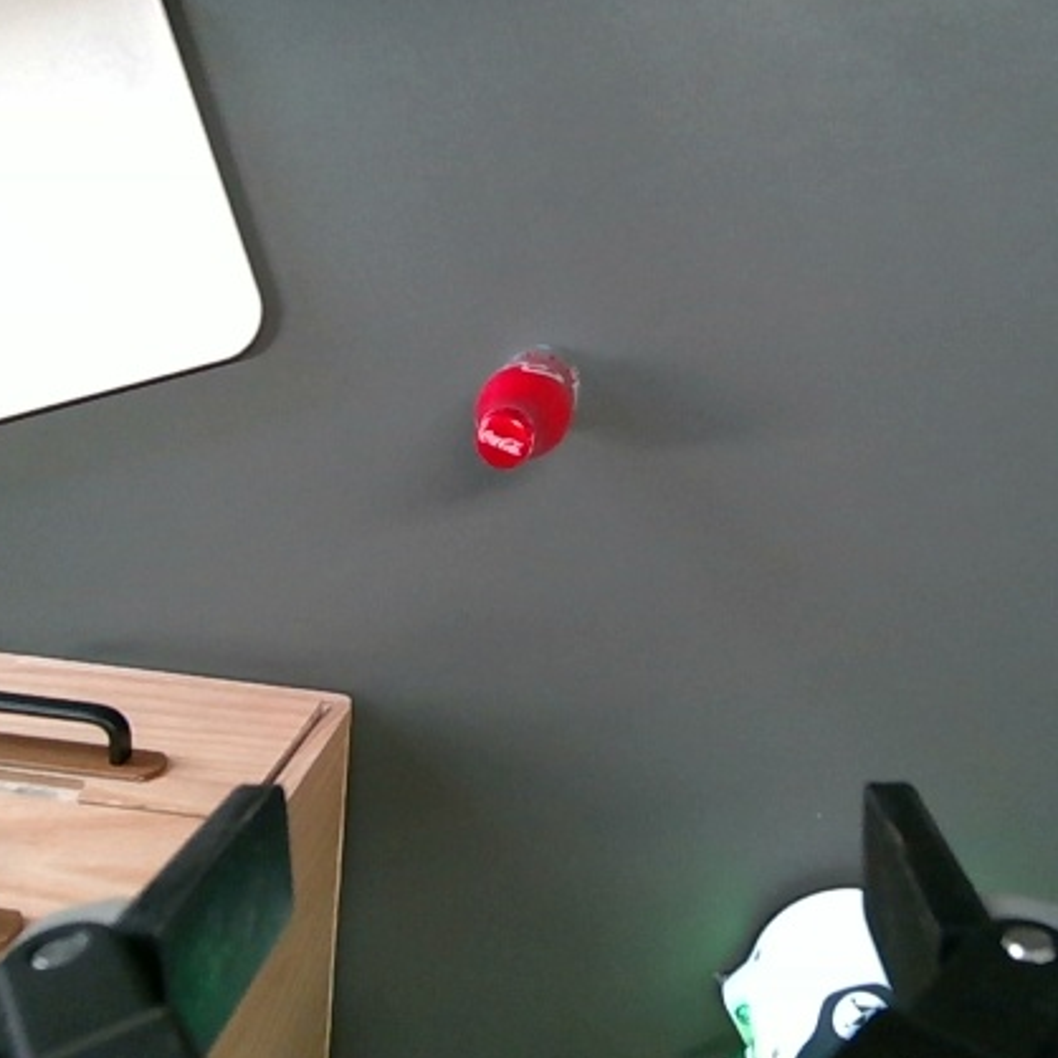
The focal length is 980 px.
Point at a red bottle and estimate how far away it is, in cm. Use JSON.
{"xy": [527, 401], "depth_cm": 49.5}
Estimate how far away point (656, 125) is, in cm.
60.4
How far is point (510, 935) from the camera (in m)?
0.736
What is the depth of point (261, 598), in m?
0.671
